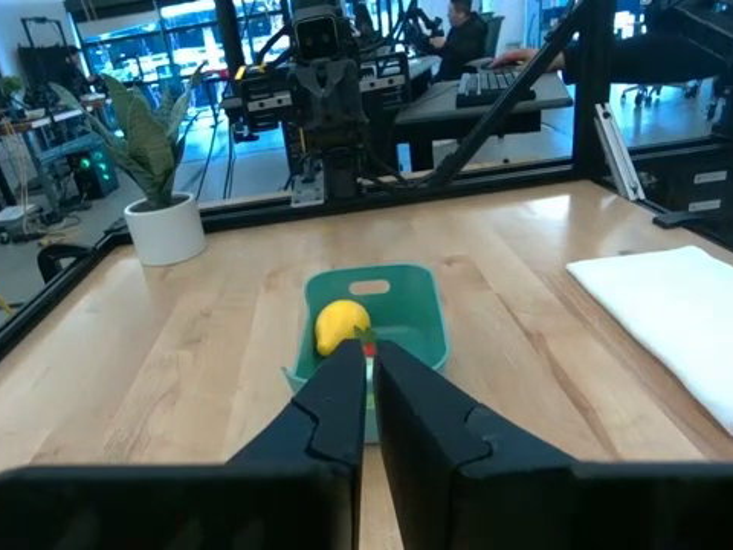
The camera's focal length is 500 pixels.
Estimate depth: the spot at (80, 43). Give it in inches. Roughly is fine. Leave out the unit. 175
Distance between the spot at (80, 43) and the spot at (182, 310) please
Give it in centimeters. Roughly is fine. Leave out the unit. 516
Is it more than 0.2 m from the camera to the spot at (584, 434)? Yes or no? yes
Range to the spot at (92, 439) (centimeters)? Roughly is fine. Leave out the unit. 34
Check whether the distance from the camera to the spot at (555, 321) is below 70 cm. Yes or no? yes
